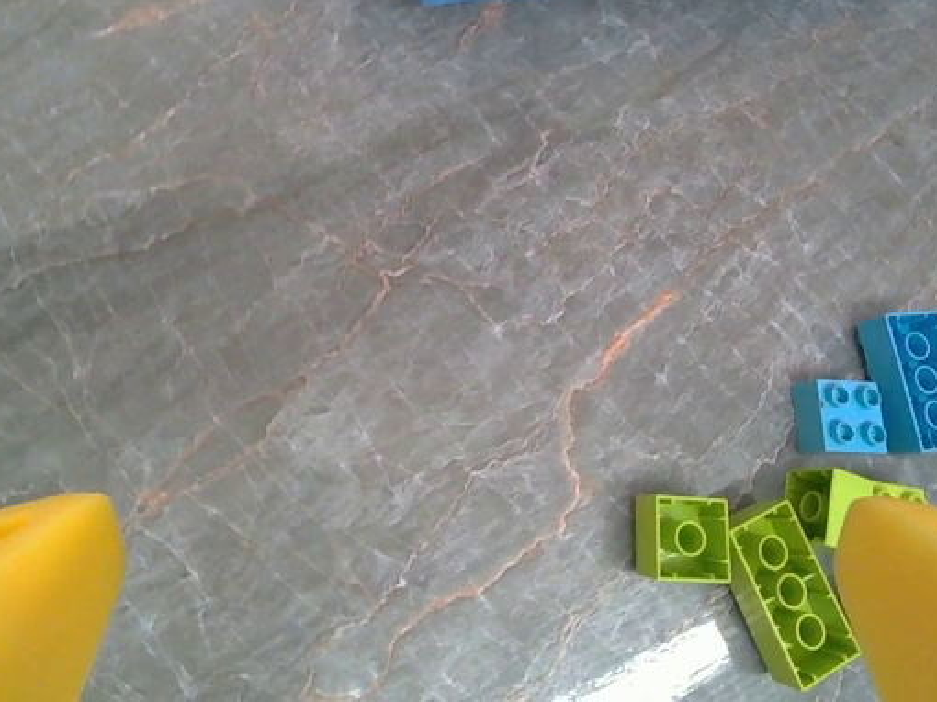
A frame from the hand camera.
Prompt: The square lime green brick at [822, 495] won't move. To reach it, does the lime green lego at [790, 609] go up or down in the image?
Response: up

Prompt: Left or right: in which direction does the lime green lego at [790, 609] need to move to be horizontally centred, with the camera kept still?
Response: left

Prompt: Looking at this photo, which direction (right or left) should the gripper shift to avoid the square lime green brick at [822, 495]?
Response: left

